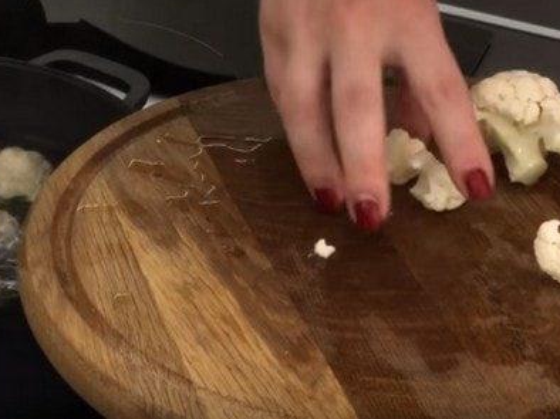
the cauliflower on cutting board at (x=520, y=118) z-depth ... 1024 millimeters
